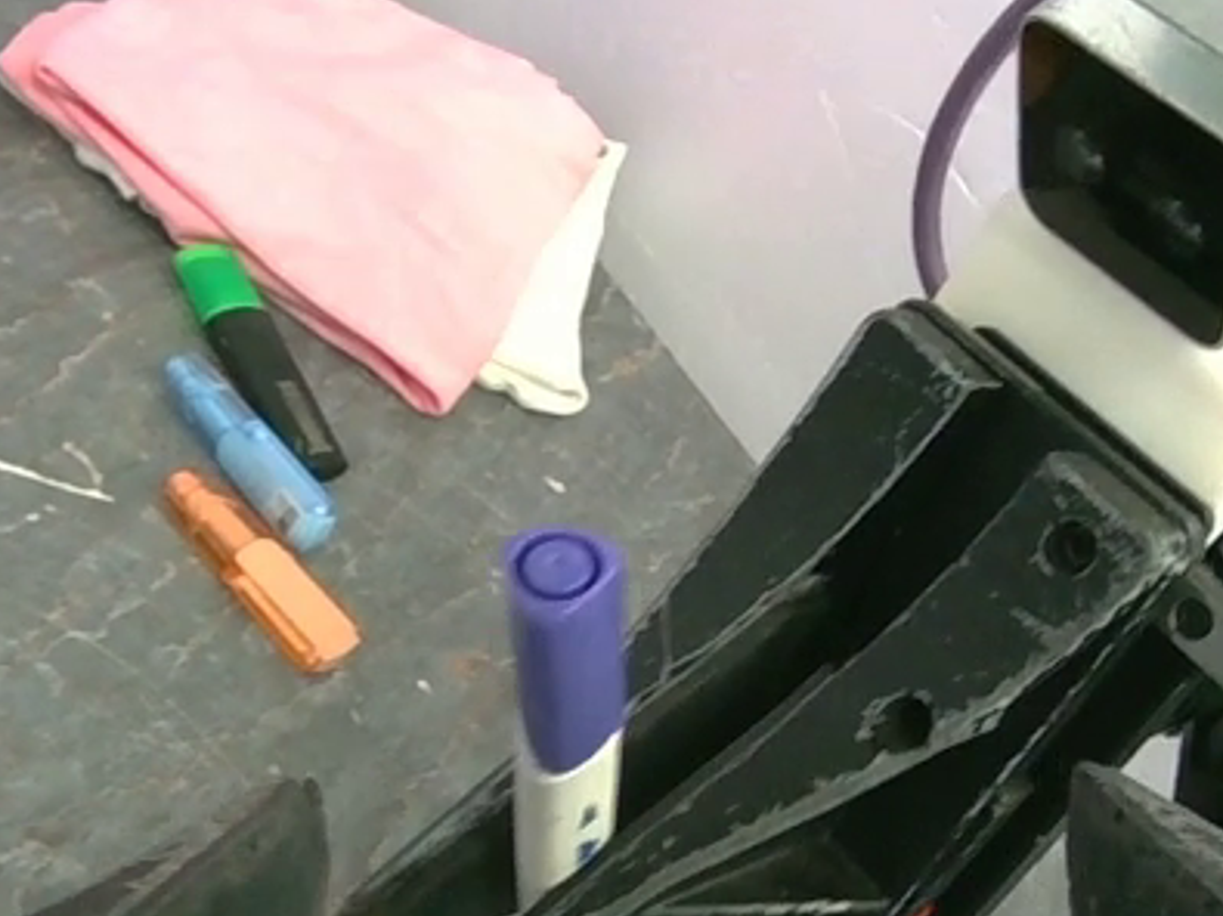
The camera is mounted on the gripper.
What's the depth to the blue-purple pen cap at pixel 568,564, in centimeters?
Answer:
The camera is 13.7 centimeters from the blue-purple pen cap at pixel 568,564.
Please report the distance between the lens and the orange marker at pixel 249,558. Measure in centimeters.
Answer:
45.0 centimeters or so.
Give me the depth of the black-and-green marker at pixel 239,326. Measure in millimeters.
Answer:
Looks like 506 millimeters.
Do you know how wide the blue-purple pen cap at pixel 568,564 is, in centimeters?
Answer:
Somewhere near 1.2 centimeters.
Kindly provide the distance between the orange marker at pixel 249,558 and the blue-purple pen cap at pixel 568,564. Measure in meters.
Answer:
Approximately 0.344 meters.
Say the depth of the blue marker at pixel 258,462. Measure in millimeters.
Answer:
Depth: 469 millimeters.
